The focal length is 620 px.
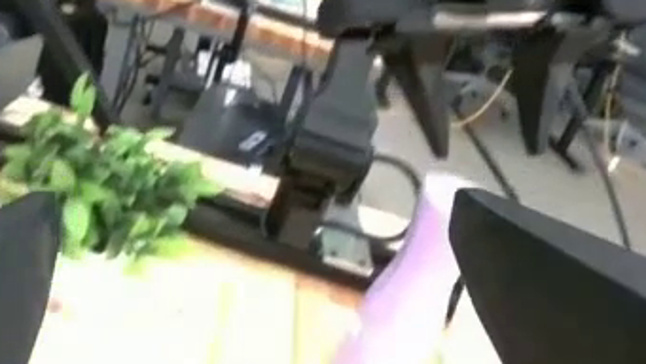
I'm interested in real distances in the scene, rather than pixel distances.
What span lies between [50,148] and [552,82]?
32.0cm

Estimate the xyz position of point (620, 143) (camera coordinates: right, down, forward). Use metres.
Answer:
(2.057, -0.294, 4.749)

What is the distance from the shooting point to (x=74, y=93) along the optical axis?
1.263ft

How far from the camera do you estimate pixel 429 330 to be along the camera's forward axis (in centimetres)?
42.5

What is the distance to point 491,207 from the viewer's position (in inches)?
4.04

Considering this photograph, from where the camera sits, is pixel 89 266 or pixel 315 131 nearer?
pixel 89 266

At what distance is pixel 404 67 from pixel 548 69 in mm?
83

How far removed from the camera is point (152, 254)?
1.304ft

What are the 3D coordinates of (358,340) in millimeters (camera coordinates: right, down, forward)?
(22, 106, 440)

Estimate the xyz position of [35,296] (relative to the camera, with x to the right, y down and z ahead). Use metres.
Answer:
(-0.044, 0.018, 0.090)

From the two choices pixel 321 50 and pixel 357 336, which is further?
pixel 321 50

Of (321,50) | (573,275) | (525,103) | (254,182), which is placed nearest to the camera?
(573,275)

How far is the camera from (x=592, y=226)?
11.069 ft

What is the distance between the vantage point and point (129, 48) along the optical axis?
5.026ft

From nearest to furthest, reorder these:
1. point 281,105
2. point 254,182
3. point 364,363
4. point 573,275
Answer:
1. point 573,275
2. point 364,363
3. point 254,182
4. point 281,105

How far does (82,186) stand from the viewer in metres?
0.381

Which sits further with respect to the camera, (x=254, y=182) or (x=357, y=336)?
(x=254, y=182)

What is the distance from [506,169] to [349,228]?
125.84 inches

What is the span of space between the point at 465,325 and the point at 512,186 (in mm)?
2992

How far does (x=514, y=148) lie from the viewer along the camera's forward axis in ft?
13.556

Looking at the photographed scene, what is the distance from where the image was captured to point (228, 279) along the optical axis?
566mm

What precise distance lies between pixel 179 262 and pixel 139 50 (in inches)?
46.38

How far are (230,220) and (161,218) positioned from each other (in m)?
0.215
